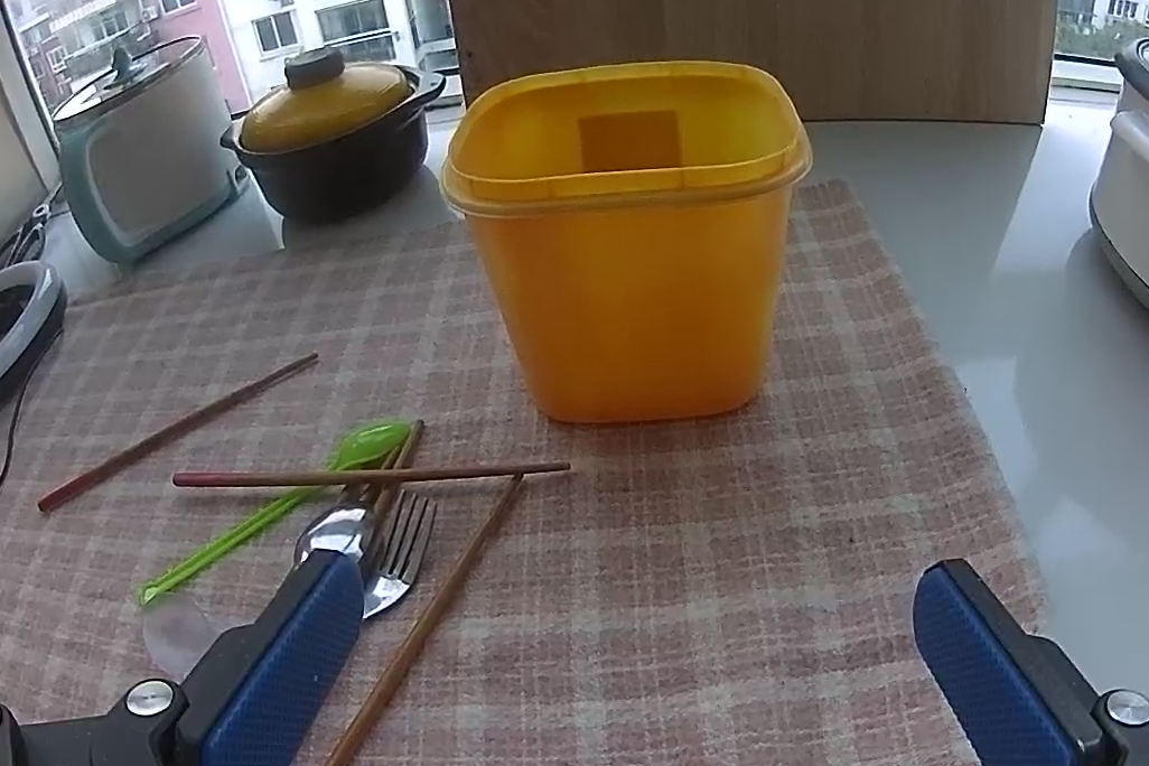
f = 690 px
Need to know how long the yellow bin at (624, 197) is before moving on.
approx. 173 mm
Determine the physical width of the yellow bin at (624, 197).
approx. 120 mm
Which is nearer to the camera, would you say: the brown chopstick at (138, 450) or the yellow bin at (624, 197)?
the yellow bin
